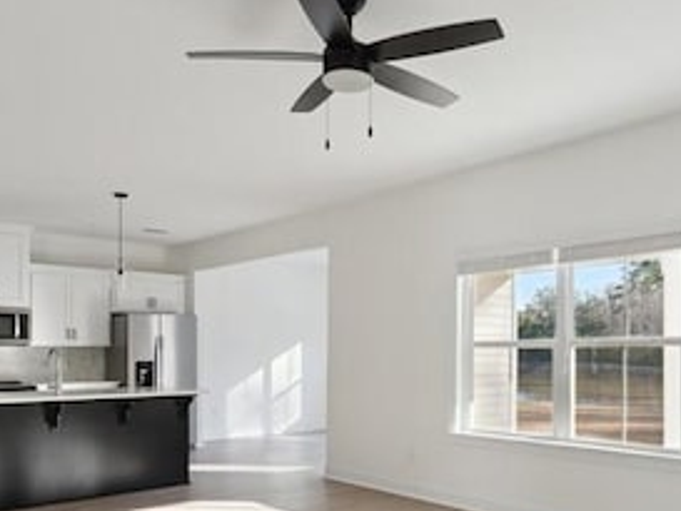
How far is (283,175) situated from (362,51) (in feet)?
10.1

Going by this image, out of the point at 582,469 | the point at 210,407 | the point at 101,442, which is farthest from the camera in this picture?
the point at 210,407

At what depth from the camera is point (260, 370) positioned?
1024 centimetres

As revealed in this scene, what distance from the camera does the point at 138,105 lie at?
4423 mm

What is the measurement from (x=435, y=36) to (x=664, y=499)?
3209 mm

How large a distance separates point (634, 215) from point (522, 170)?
103cm

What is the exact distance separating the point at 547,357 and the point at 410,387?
1.37 metres

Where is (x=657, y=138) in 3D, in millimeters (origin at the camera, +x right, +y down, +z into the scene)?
(2054, -736, 4466)

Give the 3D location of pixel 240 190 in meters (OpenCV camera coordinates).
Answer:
(-0.90, -0.56, 6.50)

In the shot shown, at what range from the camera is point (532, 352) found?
519 cm

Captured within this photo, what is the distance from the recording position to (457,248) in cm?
571

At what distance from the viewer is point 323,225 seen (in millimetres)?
7174

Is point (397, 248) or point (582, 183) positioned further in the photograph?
point (397, 248)

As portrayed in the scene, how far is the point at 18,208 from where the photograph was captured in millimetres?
7433

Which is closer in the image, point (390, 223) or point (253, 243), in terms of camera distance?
point (390, 223)

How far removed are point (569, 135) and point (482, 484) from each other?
270cm

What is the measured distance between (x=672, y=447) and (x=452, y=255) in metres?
2.31

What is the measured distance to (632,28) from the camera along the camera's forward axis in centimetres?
328

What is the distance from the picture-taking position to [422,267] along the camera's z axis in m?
5.99

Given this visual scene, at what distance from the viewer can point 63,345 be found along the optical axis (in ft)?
27.5

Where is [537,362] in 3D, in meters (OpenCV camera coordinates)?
(1.52, 0.83, 5.14)

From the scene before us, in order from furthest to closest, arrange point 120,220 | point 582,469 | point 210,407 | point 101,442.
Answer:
1. point 210,407
2. point 120,220
3. point 101,442
4. point 582,469

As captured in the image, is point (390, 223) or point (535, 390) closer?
point (535, 390)
